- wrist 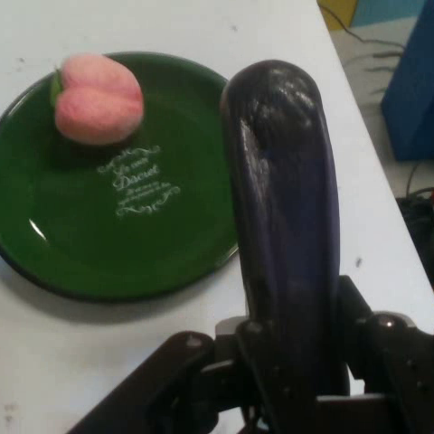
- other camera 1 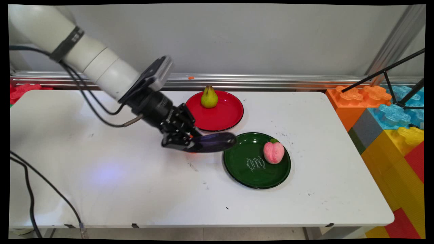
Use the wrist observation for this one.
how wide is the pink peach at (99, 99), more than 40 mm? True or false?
true
